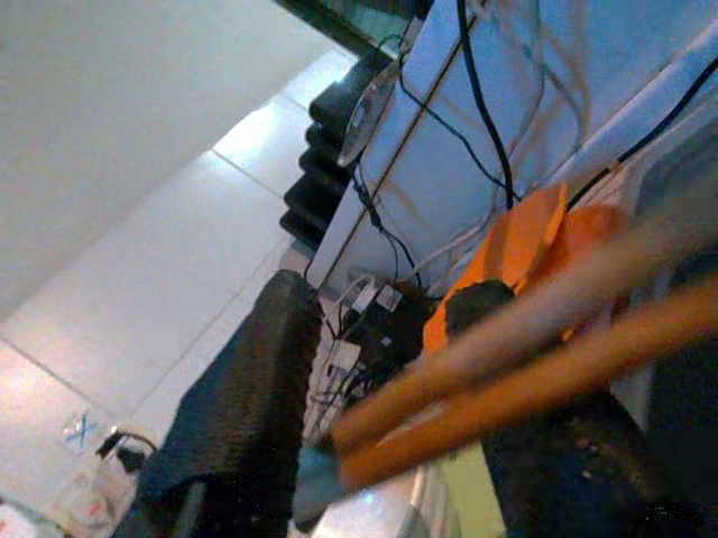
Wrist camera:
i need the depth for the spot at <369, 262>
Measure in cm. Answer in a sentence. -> The spot at <369, 262> appears at a camera distance of 76.1cm.
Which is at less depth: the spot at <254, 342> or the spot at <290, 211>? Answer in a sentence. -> Between the spot at <254, 342> and the spot at <290, 211>, the one that comes first in depth is the spot at <254, 342>.
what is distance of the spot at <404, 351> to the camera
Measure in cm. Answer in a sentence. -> Measured from the camera, the spot at <404, 351> is 67.2cm away.
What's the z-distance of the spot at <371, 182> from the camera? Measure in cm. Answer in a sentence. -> From the viewpoint of this photo, the spot at <371, 182> is 59.2cm away.
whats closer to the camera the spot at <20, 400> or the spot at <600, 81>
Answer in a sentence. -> Between the spot at <20, 400> and the spot at <600, 81>, the lens is nearest to the spot at <600, 81>.
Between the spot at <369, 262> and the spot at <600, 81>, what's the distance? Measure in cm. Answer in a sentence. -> distance from the spot at <369, 262> to the spot at <600, 81> is roughly 45.3cm
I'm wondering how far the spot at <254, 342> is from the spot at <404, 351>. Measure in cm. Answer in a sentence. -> The distance from the spot at <404, 351> to the spot at <254, 342> is 61.8cm.
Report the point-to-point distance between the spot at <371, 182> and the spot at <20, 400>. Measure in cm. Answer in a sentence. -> The direct distance between the spot at <371, 182> and the spot at <20, 400> works out to 69.6cm.
